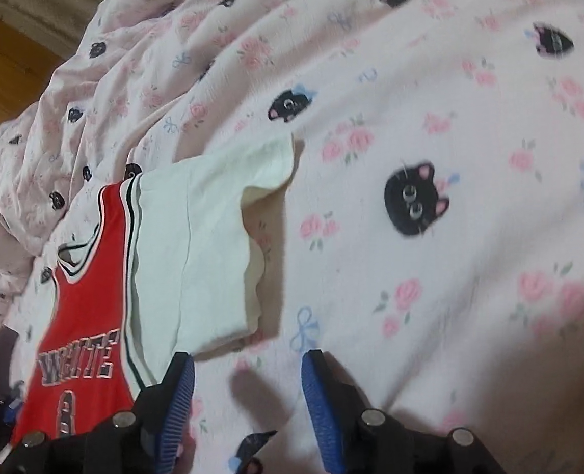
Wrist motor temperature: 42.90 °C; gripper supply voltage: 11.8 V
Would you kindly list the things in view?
A red and white jersey, a patterned bed sheet and dark gripper fingers are in view.
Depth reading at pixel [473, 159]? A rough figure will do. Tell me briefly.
From where the picture was taken, pixel [473, 159] is about 107 millimetres away.
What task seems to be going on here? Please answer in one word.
Folding
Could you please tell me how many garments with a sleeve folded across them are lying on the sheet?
There is one.
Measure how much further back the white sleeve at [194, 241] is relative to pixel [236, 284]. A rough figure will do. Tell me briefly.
Compared with pixel [236, 284], the white sleeve at [194, 241] is farther from the lens by 40 millimetres.
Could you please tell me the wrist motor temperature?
42.90 °C
